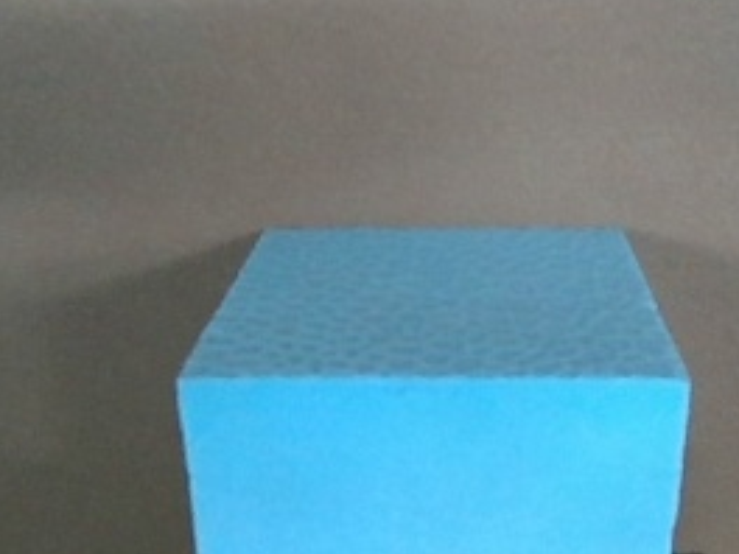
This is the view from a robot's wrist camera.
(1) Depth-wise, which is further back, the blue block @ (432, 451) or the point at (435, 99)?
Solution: The point at (435, 99) is further away.
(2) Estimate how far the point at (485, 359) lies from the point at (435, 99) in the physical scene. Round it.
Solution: Roughly 6 cm.
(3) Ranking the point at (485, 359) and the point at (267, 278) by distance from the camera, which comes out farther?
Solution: The point at (267, 278) is the more distant one.
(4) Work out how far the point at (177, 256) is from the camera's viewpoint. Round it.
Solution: 18 cm or so.
